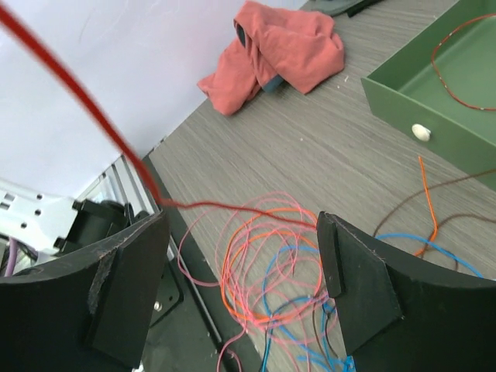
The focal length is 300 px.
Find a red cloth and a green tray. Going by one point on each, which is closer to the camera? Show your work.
Red cloth: at (295, 46), depth ≈ 45.6 cm
Green tray: at (452, 124), depth ≈ 27.3 cm
Depths: 27.3 < 45.6
Closer to the camera: green tray
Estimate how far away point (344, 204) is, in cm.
35.9
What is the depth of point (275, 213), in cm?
40.2
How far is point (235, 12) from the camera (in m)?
0.63
